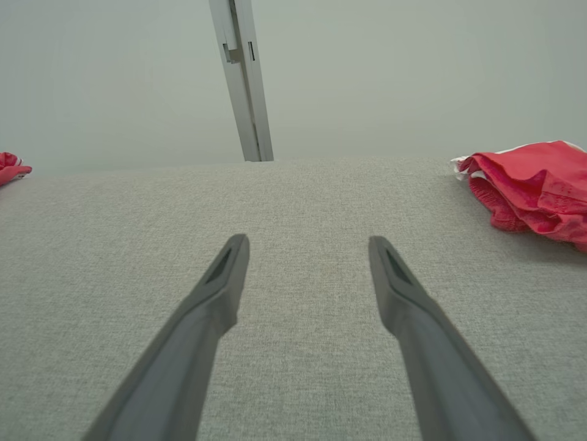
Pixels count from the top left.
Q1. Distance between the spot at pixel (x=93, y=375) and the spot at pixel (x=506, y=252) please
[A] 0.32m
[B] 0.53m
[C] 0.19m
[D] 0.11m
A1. A

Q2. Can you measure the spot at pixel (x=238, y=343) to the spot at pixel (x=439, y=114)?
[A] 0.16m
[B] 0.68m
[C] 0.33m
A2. B

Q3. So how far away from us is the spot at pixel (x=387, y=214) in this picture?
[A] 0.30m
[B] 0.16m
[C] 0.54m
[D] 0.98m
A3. A

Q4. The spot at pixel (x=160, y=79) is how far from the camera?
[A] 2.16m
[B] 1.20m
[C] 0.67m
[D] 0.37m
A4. C

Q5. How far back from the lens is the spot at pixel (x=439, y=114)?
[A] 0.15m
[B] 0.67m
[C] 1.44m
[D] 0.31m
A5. B

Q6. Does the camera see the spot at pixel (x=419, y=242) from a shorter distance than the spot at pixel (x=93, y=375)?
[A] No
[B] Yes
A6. A

